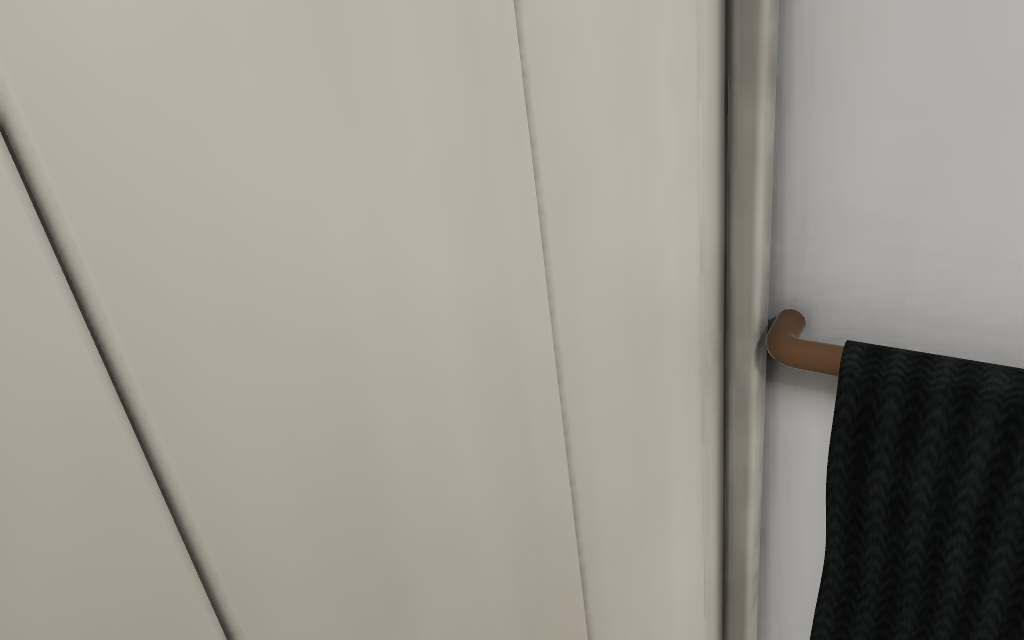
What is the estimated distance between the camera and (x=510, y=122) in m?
0.160

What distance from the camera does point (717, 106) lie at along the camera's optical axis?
0.264 metres

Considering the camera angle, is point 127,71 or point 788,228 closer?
point 127,71

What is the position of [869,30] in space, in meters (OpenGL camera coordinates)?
(0.109, 0.088, -0.248)

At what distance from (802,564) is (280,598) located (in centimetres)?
30.0

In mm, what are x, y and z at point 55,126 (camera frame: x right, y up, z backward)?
(-48, 20, -85)

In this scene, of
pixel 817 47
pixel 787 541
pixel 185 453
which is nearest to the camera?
pixel 185 453

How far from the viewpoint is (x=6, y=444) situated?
3.39 inches

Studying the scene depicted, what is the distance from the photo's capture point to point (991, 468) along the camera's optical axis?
26.6cm

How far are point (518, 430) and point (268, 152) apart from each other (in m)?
0.094

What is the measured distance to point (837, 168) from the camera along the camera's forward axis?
0.273 meters

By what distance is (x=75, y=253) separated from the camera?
0.294 ft

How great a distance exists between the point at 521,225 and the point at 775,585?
283mm

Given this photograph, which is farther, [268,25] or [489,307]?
[489,307]

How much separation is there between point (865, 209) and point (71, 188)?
25.2cm

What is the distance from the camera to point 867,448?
0.286 meters

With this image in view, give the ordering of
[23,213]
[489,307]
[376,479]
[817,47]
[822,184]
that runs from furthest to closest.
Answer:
[822,184], [817,47], [489,307], [376,479], [23,213]

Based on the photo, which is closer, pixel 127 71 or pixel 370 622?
pixel 127 71

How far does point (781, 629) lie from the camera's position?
393mm

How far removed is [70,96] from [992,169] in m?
0.254

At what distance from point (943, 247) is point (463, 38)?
197mm

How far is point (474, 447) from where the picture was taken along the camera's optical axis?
169 mm

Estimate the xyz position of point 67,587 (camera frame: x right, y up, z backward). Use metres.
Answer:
(-0.052, -0.031, -0.095)
